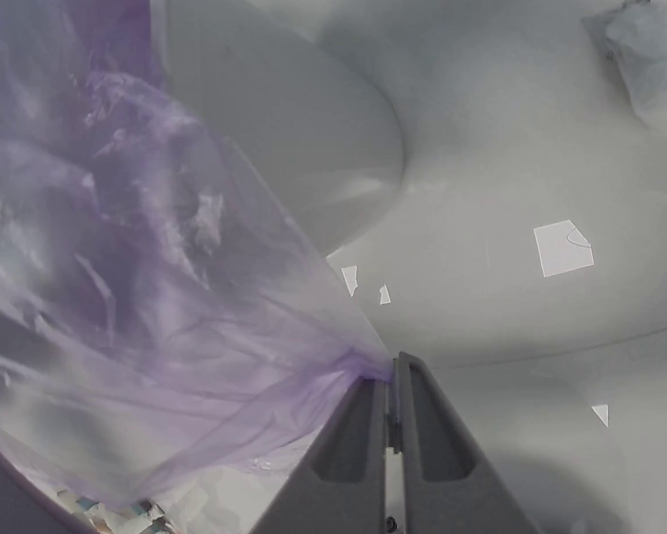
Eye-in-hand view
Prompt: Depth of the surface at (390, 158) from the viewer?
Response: Estimated at 24.0 cm.

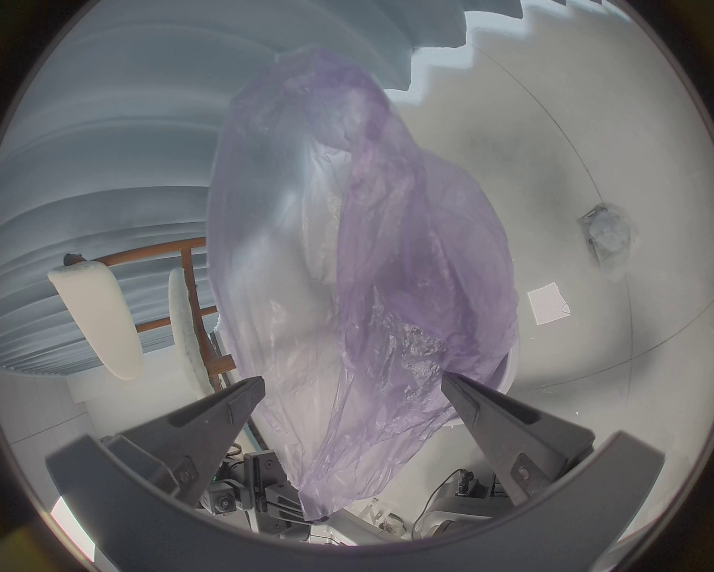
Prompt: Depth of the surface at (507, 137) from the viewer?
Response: Estimated at 23.3 cm.

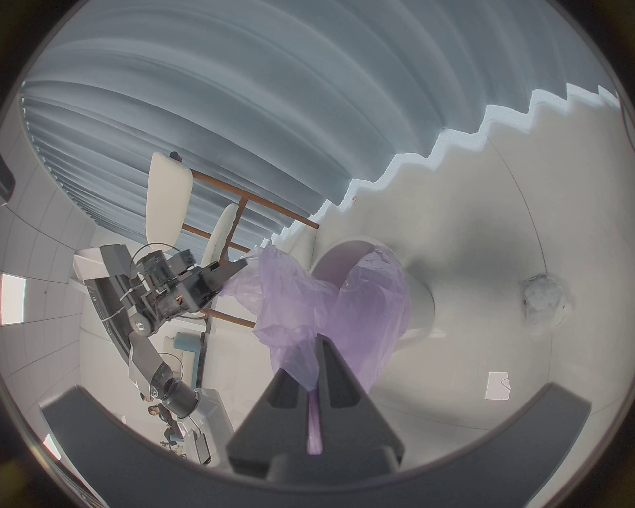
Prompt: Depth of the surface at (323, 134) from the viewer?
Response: Estimated at 45.5 cm.

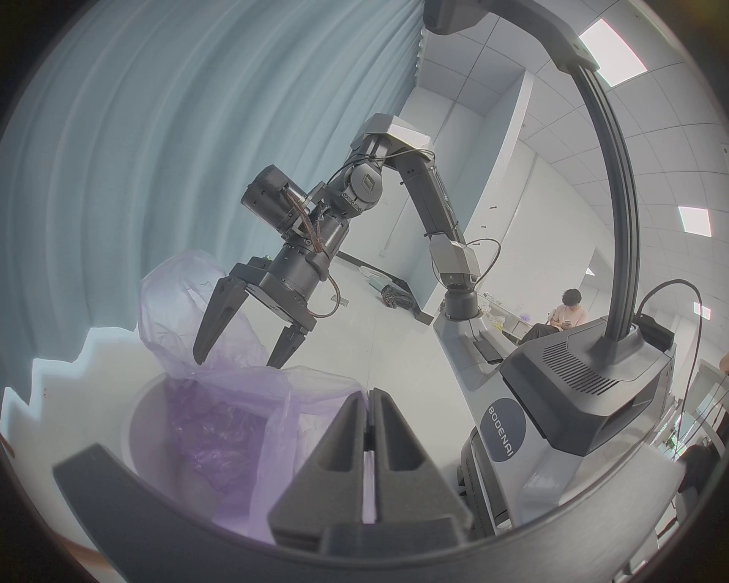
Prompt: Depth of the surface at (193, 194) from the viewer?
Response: Estimated at 41.6 cm.

